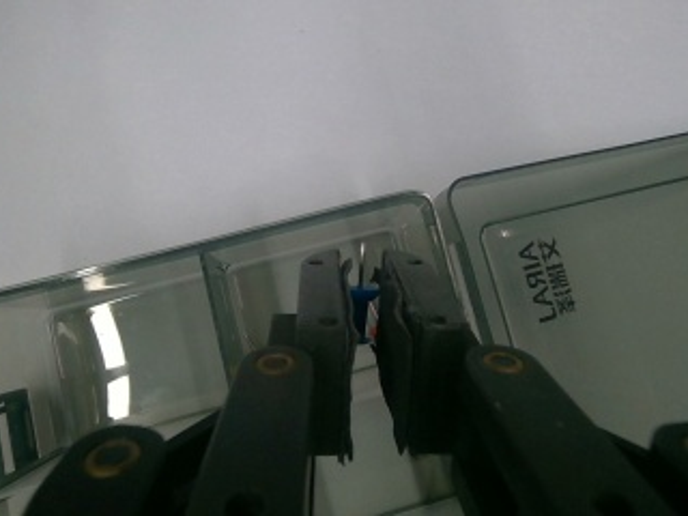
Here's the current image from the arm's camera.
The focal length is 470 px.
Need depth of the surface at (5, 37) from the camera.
About 0.16 m
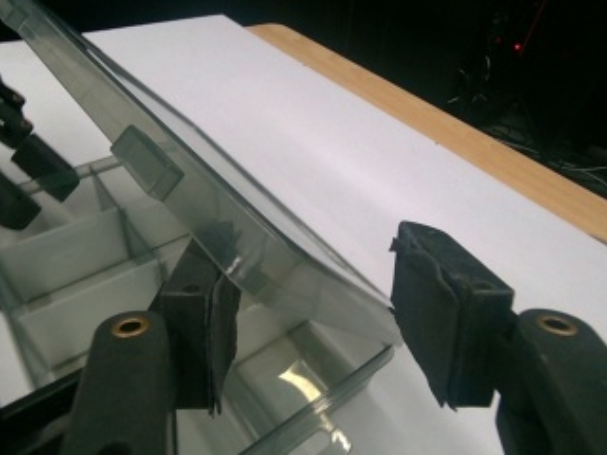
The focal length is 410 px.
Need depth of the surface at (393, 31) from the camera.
About 1.56 m
